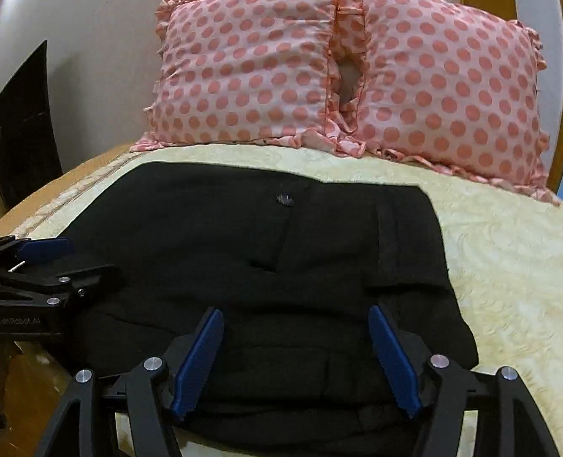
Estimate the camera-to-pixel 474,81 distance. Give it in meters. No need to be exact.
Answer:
0.29 m
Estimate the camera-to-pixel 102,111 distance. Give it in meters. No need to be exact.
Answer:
0.69 m
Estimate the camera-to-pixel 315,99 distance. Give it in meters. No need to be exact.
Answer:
0.43 m
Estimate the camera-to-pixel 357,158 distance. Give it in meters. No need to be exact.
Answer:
0.39 m
